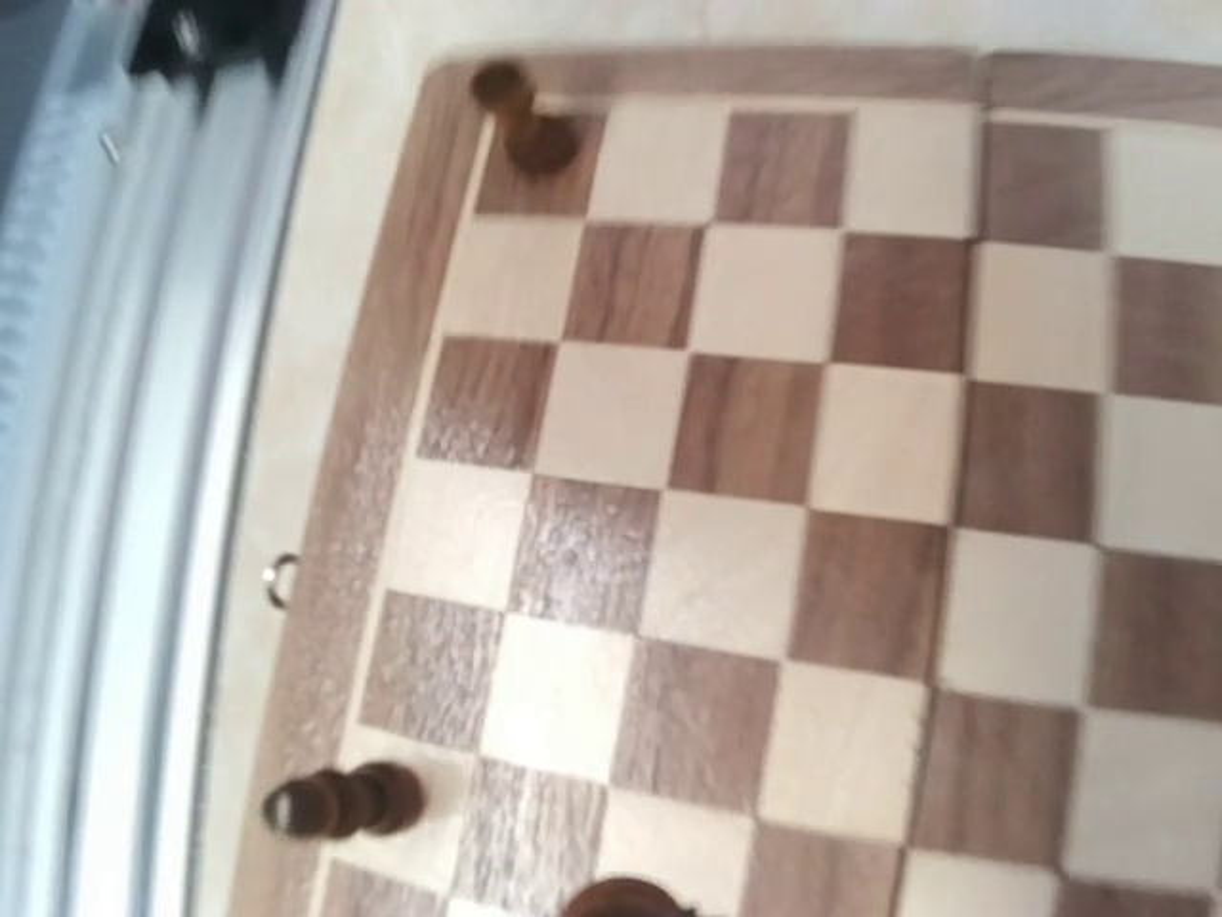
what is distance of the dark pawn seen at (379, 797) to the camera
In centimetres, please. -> 18.9 cm
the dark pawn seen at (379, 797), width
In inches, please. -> 0.5 in
